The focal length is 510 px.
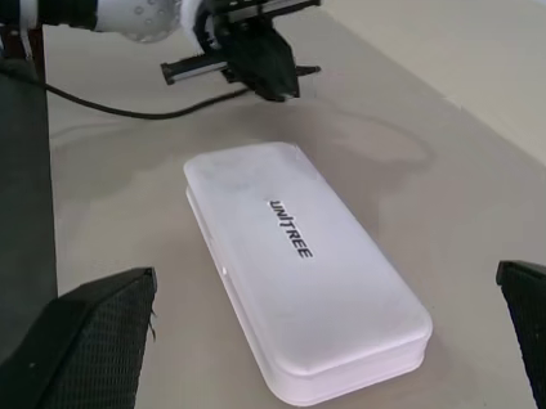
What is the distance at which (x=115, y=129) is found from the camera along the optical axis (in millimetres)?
444

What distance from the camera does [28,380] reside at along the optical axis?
6.1 cm

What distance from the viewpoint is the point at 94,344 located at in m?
0.071

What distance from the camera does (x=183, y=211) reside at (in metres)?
0.360

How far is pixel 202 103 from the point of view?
1.565 ft

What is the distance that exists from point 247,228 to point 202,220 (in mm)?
36

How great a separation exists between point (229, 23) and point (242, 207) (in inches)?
4.88

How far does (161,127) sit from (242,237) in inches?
7.38

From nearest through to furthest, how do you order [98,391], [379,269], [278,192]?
[98,391] → [379,269] → [278,192]

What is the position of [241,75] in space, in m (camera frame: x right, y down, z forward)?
(-0.021, -0.085, 0.342)

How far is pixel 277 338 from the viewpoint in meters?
0.235

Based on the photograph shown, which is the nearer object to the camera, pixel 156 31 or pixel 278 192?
pixel 278 192

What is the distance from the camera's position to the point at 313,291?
262 millimetres

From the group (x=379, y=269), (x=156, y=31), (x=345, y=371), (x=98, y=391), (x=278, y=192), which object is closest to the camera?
(x=98, y=391)

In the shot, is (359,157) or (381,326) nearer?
(381,326)

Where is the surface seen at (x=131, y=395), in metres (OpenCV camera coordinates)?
(-0.024, 0.033, 0.086)

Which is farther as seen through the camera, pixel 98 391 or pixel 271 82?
pixel 271 82

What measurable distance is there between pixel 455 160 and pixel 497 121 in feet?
0.308

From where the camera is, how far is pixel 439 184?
0.389 metres

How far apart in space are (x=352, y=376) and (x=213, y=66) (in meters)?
0.230

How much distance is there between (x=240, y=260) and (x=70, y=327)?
0.703 ft

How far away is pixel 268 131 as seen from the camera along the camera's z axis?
446 millimetres

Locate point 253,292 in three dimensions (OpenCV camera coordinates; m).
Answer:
(-0.010, 0.046, 0.262)
